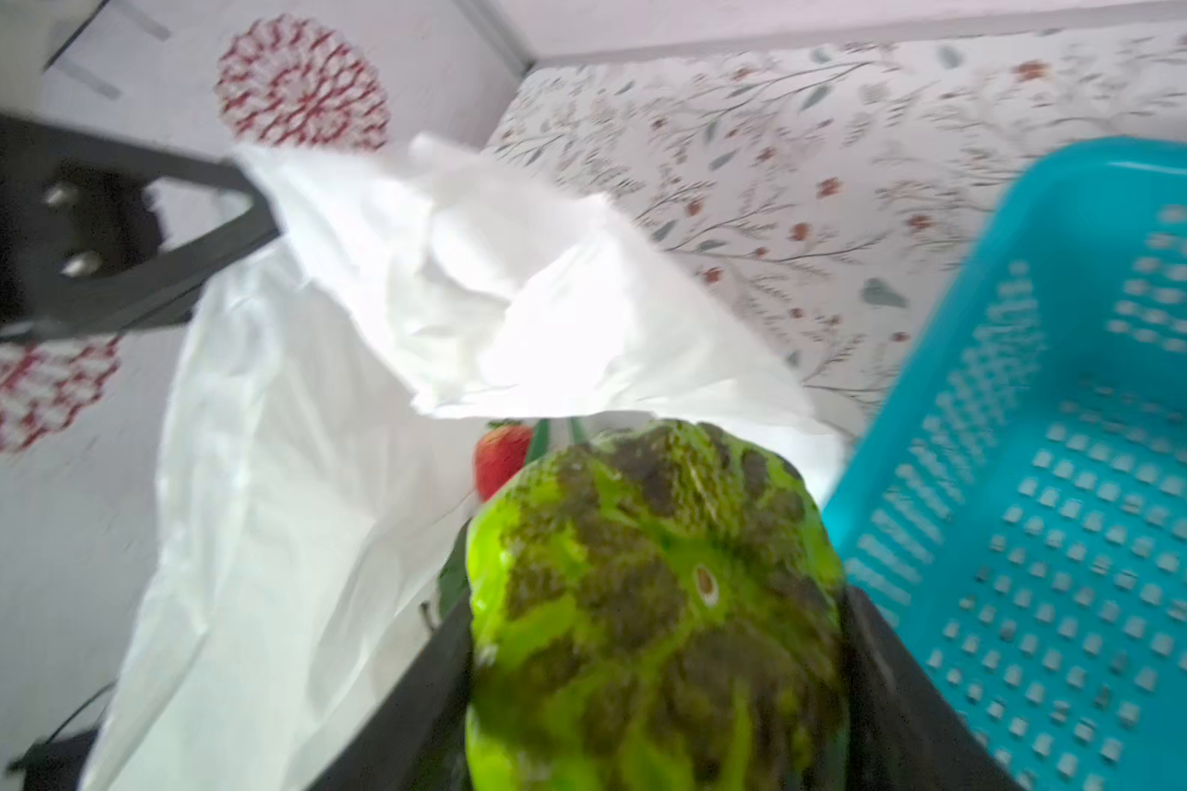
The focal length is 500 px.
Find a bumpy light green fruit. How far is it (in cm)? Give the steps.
Position in the image: (653, 568)
Edge pixels: (472, 606), (835, 606)
Apparent size = 835 - 472 = 363 px
Actual size ≈ 5.4 cm
Distance = focal length * actual size / apparent size = 500 * 5.4 / 363 = 7.4 cm
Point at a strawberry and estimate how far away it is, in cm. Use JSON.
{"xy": [499, 456], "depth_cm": 35.3}
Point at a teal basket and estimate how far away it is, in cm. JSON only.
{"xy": [1108, 512], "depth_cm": 23.5}
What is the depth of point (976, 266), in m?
0.21
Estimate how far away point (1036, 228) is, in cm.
21.9
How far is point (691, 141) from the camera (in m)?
0.49
